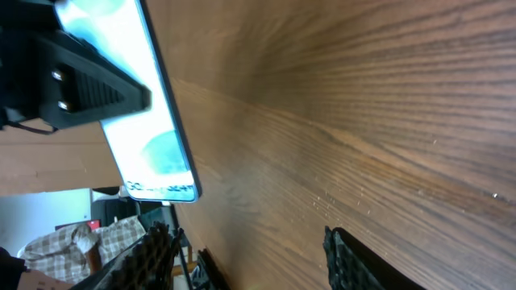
how much further does the gripper need to advance to be level with the phone at column 146, row 137
=> 0.101 m along the approach axis.
Where is the phone at column 146, row 137 left-right relative to the gripper fingers, and how far?
=> Roughly 0.080 m to the left.
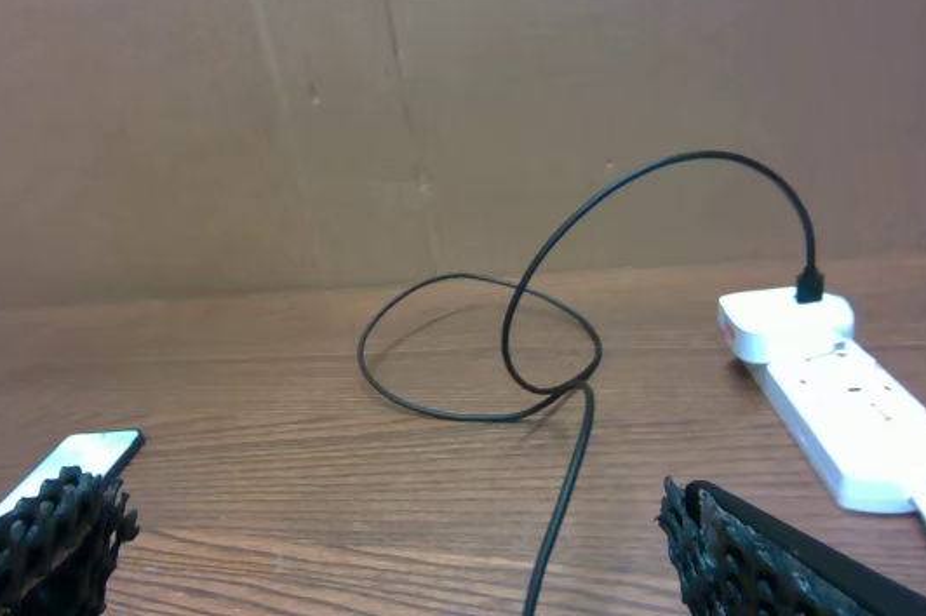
how much further does the gripper need to advance to be level with the phone
=> 0.282 m along the approach axis.
Where is the phone left-right relative to the gripper fingers, and how far?
=> Roughly 0.242 m to the left.
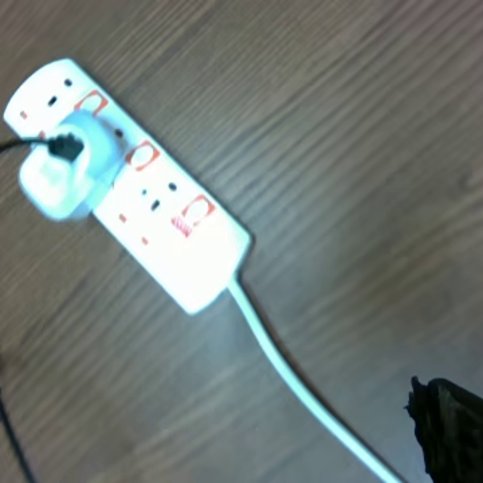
how much further does the gripper need to advance to be level with the socket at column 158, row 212
=> 0.204 m along the approach axis.
Where is the socket left-right relative to the gripper fingers, and how far?
=> Roughly 0.036 m to the left.
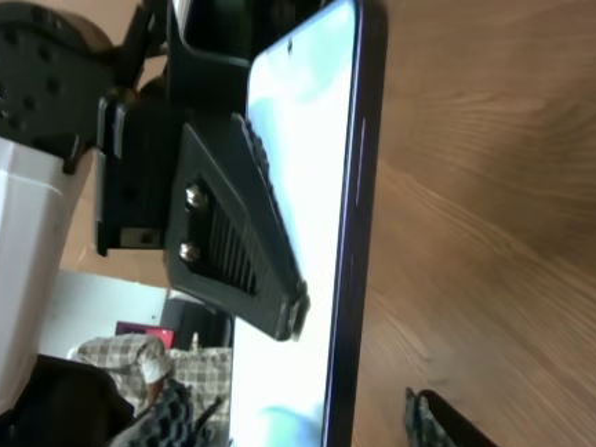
how much further does the gripper need to advance to be level with the phone
=> 0.045 m along the approach axis.
